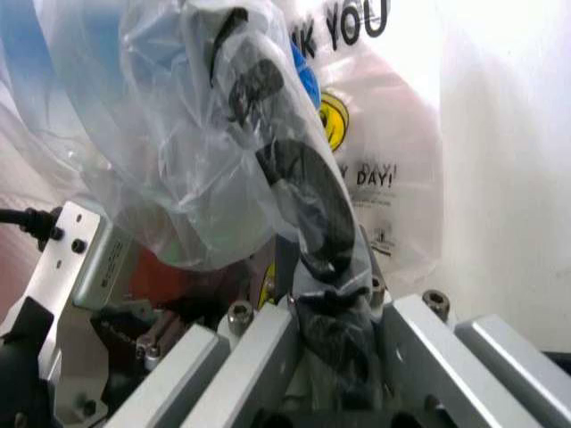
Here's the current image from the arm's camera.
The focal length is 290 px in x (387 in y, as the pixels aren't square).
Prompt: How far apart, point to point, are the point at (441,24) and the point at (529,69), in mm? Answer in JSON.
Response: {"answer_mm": 108}

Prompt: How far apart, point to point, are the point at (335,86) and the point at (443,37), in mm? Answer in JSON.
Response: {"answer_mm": 137}

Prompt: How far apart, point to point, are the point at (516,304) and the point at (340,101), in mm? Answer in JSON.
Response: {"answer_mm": 347}

